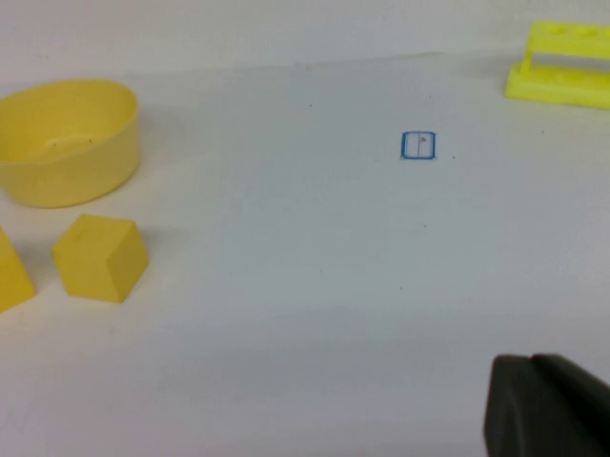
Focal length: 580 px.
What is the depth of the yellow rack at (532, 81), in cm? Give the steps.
Real size ≈ 7.0 cm
Opposite edges: (557, 102), (565, 22)
Size in pixels = √((565 − 557)² + (102 − 22)²) = 80 px
Depth = focal length × real size ÷ size in pixels = 580 × 7.0 ÷ 80 = 50.8 cm
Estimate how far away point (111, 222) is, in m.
0.357
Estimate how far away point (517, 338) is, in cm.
32.3
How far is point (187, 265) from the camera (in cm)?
38.4
